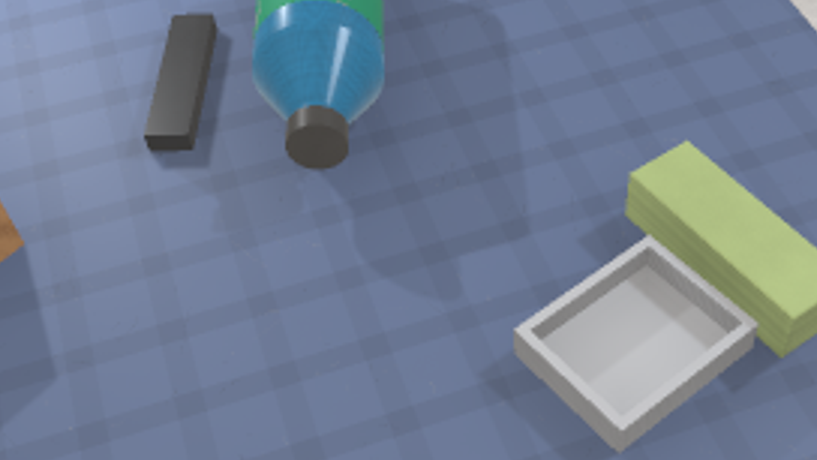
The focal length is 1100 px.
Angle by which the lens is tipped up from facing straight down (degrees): 41
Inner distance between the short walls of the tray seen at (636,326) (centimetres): 7.3
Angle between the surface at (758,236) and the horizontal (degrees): 0
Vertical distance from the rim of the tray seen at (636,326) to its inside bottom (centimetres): 1.4
